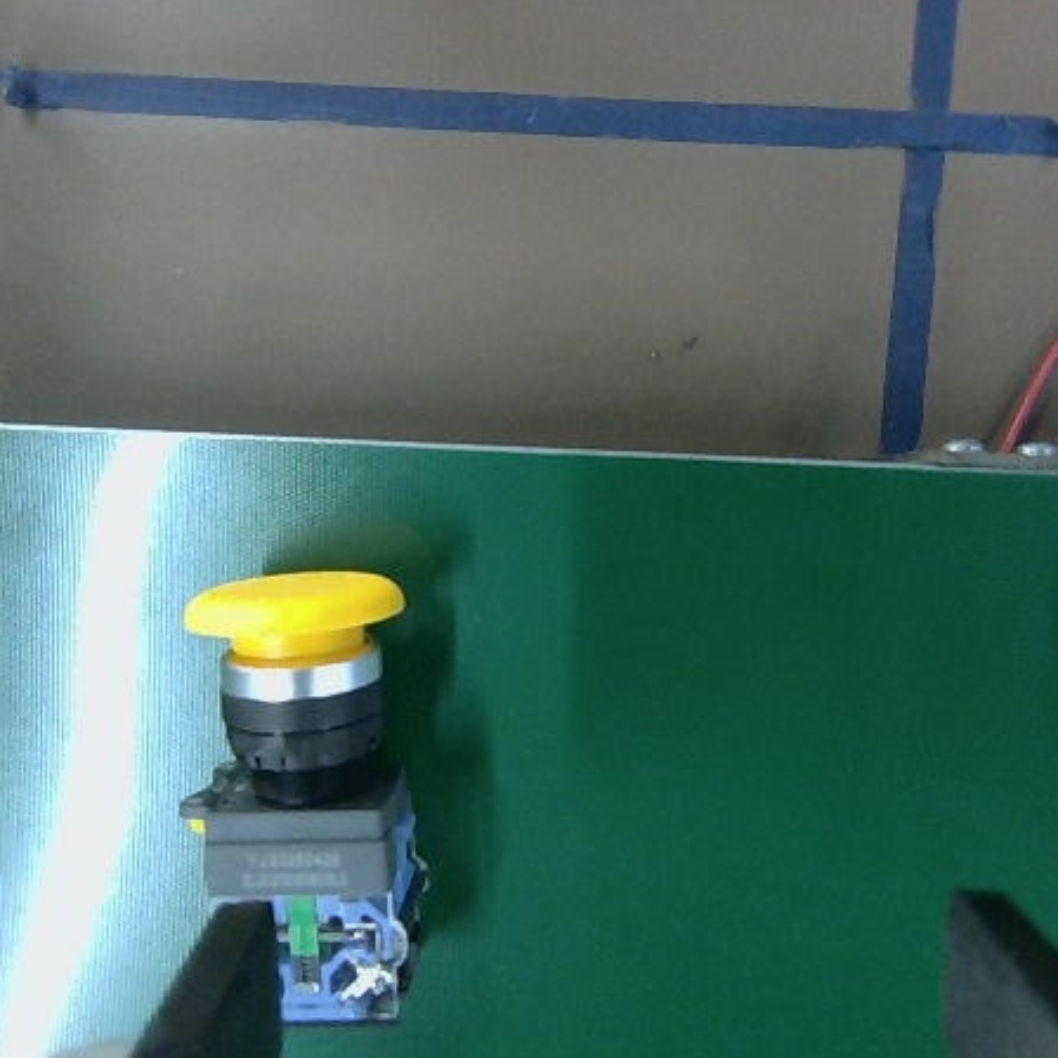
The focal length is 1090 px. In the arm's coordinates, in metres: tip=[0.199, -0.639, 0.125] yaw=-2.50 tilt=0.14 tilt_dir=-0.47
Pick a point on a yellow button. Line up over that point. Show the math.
Yellow button: at (308, 615)
Where the gripper would land: (606, 833)
Error right in the picture ≈ -0.053 m
Error up in the picture ≈ 0.046 m
Picture right, in the arm's axes = (cos(yaw), sin(yaw)) = (cos(-2.50), sin(-2.50)) = (-0.801, -0.598)
Picture up, in the arm's axes = (-sin(yaw), cos(yaw)) = (0.598, -0.801)
Move = error right × picture right + error up × picture up = -0.053 × (-0.801, -0.598) + 0.046 × (0.598, -0.801) = (0.070, -0.005) m
Target = tip + move = (0.199, -0.639) + (0.070, -0.005) = (0.269, -0.644) m
Length of the move = √(0.070² + (-0.005)²) = 0.070 m
Lined up to begin with (within 0.02 m)? 0.070 ≥ 0.02, so no
